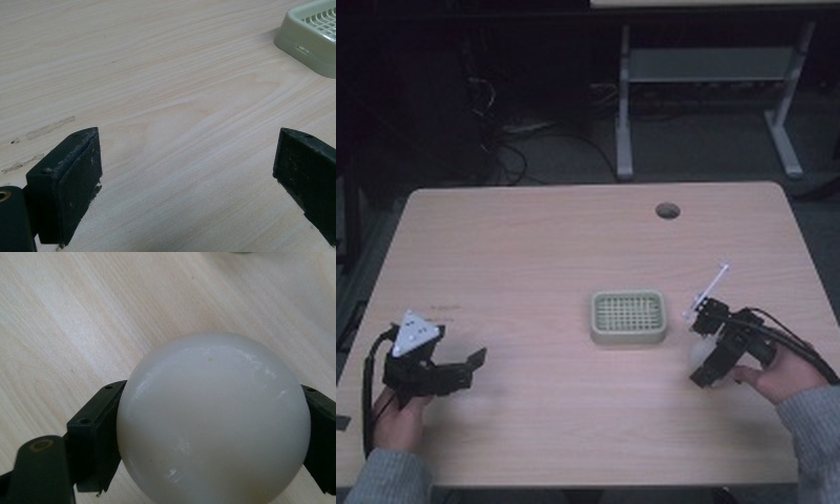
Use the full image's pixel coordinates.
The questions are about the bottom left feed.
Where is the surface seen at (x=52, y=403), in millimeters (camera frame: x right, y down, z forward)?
(-74, 16, 151)

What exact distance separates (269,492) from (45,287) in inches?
6.30

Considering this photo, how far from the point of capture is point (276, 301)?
12.8 centimetres

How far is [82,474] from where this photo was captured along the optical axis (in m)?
0.071

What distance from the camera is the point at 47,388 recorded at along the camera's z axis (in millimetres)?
150

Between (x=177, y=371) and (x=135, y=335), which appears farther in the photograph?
(x=135, y=335)

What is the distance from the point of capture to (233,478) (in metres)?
0.072

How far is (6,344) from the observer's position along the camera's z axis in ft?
0.496

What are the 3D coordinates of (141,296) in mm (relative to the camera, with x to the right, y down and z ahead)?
(-16, -49, 138)

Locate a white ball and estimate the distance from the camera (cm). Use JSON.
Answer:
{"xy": [213, 422], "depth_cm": 7.1}

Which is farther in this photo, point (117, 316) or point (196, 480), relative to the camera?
point (117, 316)

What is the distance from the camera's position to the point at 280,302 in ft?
0.421

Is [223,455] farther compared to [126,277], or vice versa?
[126,277]

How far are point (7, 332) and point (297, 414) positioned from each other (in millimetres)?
168

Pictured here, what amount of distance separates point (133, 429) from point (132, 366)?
0.234ft

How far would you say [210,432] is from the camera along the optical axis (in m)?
0.071

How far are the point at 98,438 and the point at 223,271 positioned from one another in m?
0.114

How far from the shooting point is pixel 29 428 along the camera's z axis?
0.506 feet
